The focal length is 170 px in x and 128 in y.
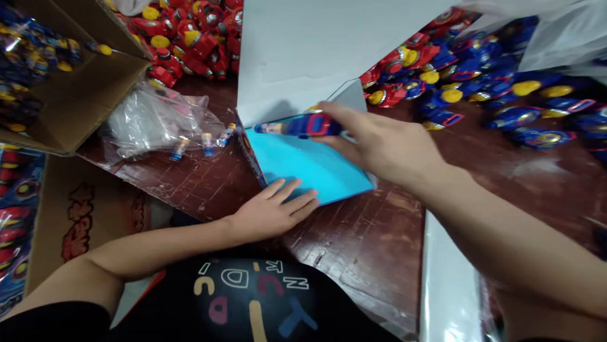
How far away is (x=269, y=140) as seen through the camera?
34.5 cm

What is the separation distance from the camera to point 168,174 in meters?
0.301

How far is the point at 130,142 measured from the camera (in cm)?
24.3

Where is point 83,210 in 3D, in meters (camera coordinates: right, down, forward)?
(-0.709, 0.183, 0.375)

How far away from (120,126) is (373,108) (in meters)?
0.596

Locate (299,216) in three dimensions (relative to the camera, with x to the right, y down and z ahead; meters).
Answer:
(-0.010, 0.098, 0.302)

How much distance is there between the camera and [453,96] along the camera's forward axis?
1.703 ft

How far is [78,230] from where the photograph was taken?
357 mm

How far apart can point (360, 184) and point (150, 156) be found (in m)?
0.440

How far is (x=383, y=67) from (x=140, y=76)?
0.518m

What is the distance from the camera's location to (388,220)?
0.468m

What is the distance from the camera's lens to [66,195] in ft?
1.046

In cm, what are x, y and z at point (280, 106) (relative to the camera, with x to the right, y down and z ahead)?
(-3.8, -14.5, 29.1)

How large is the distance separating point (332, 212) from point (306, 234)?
84mm

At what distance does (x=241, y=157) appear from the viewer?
14.28 inches

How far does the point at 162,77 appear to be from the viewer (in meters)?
0.280

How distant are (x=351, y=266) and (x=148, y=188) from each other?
1.548ft

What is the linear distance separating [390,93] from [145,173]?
23.33 inches
